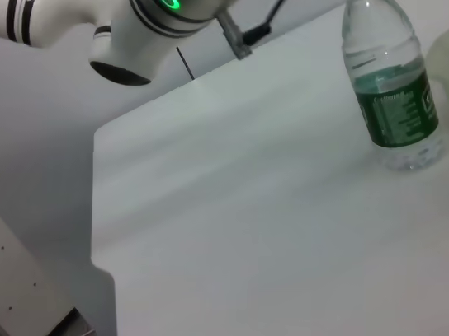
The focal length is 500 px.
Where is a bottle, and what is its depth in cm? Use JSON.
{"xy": [382, 52], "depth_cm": 38.6}
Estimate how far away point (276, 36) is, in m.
0.906
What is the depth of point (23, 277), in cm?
146.8
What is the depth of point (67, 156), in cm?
87.1
